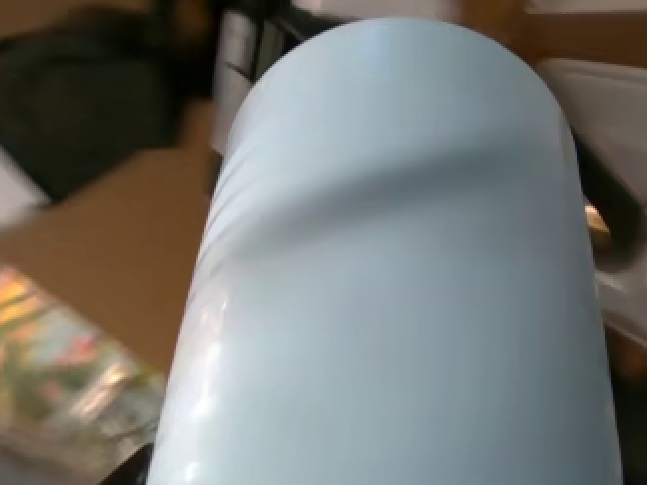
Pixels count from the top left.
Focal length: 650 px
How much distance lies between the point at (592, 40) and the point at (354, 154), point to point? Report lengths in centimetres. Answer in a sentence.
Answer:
The distance is about 90.6 cm.
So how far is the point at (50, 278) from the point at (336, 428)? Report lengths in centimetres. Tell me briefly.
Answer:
91.6 cm
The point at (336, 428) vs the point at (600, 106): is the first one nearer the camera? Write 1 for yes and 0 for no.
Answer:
1
